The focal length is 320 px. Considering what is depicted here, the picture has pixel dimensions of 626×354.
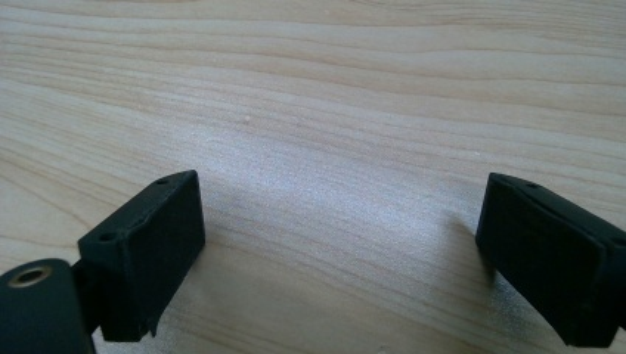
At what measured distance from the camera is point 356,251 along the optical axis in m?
0.098

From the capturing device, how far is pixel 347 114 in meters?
0.121

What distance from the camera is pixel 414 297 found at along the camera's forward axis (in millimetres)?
92

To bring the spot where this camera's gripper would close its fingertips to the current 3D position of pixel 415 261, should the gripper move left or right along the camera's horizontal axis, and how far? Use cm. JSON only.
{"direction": "right", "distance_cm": 2.2}

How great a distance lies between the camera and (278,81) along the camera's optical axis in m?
0.128

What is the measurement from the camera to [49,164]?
0.366ft

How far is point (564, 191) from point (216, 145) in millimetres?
121

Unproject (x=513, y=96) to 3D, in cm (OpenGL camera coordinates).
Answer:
(7.9, 3.2, -12.6)

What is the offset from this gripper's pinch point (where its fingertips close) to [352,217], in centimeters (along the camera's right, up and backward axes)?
(0.4, -0.7, 0.9)

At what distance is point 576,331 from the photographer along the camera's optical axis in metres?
0.061

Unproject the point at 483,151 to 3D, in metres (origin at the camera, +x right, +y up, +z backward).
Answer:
(0.061, 0.009, -0.114)

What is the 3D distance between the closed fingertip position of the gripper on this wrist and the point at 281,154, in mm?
25

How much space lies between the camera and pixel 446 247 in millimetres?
99

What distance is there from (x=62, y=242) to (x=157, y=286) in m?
0.056

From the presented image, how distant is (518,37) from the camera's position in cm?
14.1

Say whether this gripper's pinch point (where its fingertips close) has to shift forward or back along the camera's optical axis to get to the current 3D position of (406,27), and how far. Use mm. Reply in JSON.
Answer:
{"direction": "forward", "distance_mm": 31}

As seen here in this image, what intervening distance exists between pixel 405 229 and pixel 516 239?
0.105 feet

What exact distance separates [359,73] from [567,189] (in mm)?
85

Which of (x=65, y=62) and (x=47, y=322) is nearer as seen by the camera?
(x=47, y=322)

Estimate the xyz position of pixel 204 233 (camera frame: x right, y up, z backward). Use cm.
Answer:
(-3.3, -1.8, -9.9)

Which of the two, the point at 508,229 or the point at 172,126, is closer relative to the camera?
the point at 508,229

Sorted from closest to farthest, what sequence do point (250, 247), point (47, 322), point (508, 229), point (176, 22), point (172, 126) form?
point (47, 322)
point (508, 229)
point (250, 247)
point (172, 126)
point (176, 22)

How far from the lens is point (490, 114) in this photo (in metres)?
0.122

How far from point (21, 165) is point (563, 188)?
187 mm

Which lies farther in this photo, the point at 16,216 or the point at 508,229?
the point at 16,216

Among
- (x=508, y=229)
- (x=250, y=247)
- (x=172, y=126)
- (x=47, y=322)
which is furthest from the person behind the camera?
(x=172, y=126)

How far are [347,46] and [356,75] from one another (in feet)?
0.056
